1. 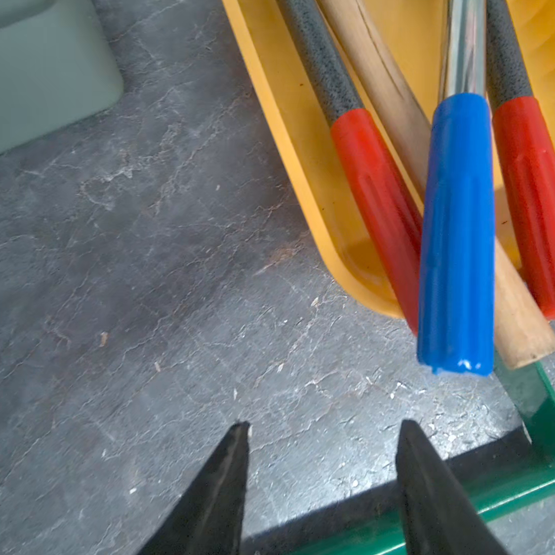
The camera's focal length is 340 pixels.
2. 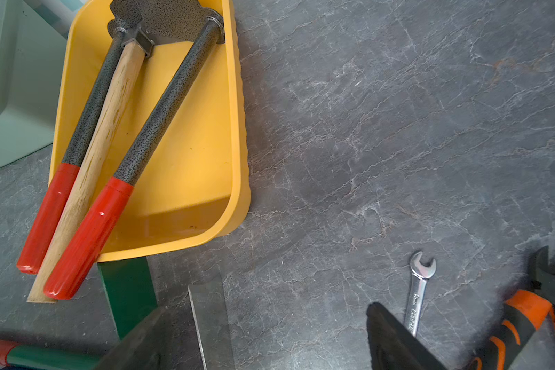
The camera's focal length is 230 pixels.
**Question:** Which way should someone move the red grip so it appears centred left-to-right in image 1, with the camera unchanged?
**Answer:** left

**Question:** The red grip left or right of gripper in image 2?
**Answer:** left

